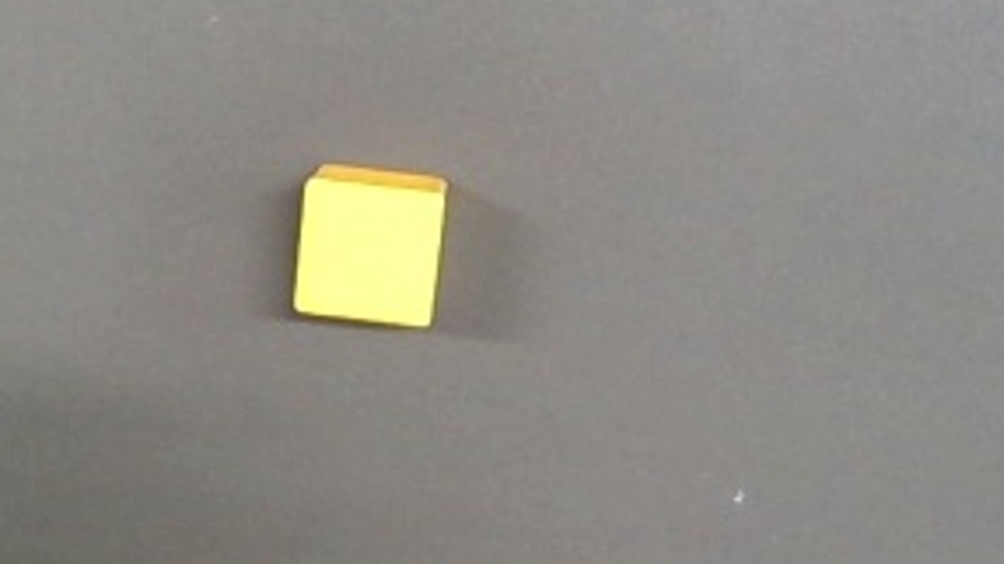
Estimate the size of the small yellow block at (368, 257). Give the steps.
Physical span ≈ 5.5 cm
Endpoints: (361, 321), (378, 171)
Span in pixels = √((378 − 361)² + (321 − 171)²) = 151 px
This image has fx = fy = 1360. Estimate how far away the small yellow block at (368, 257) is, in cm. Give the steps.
Distance from the camera = focal length × physical span / span in pixels = 1360 × 5.5 / 151 = 49.5 cm
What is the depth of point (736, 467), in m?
0.56
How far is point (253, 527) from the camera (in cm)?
56.8
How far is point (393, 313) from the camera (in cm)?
49.8
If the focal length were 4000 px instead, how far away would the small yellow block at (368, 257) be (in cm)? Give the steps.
Distance from the camera = focal length × physical span / span in pixels = 4000 × 5.5 / 151 = 145.7 cm
